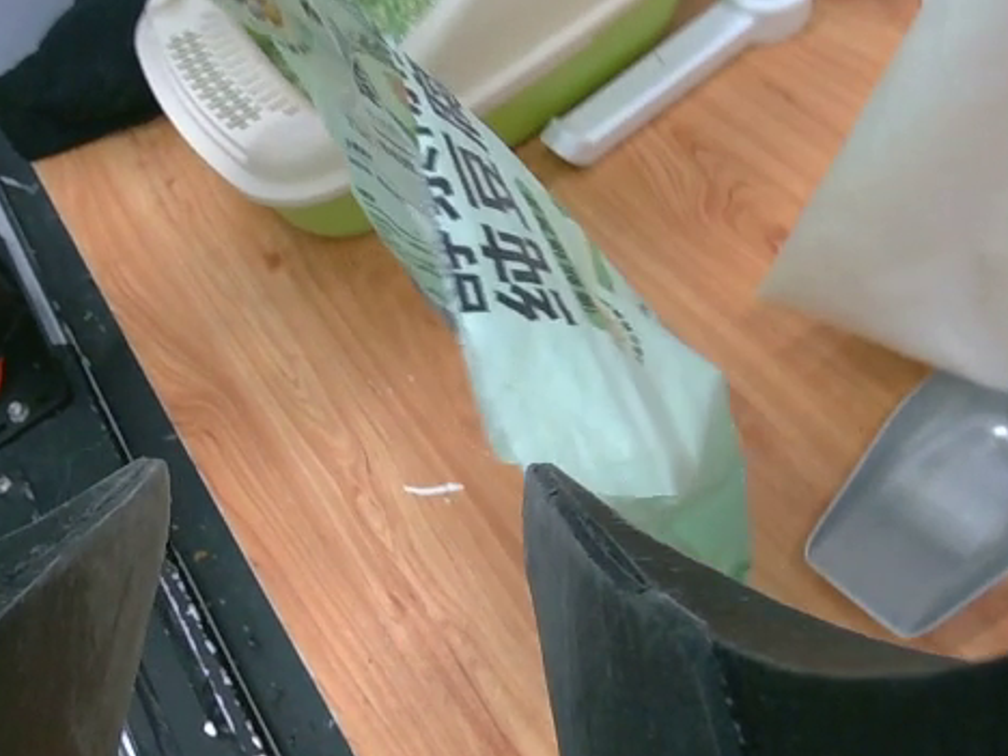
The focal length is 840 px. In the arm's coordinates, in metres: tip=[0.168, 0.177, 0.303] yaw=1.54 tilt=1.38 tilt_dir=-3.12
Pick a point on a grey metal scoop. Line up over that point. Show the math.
Grey metal scoop: pixel (961, 487)
Spot straight below the gripper: (522, 709)
Error right in the image ≈ 0.216 m
Error up in the image ≈ 0.091 m
Image right, in the arm's axes = (cos(yaw), sin(yaw)) = (cos(1.54), sin(1.54)) = (0.031, 1.000)
Image up, in the arm's axes = (-sin(yaw), cos(yaw)) = (-1.000, 0.031)
Move = error right × image right + error up × image up = 0.216 × (0.031, 1.000) + 0.091 × (-1.000, 0.031) = (-0.084, 0.219) m
New position = tip + move = (0.168, 0.177) + (-0.084, 0.219) = (0.084, 0.396) m
Length of the move = √((-0.084)² + 0.219²) = 0.235 m
Lined up before moving (within 0.02 m)? 0.235 ≥ 0.02, so no
